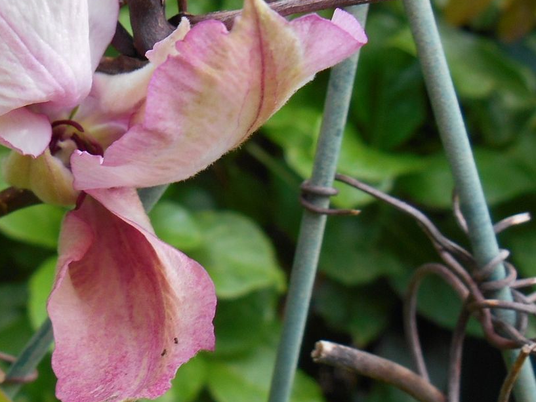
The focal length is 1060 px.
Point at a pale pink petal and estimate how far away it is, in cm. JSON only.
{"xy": [216, 94], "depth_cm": 12.5}
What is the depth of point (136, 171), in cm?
13.1
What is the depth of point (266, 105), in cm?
13.1
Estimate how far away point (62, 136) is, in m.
0.146
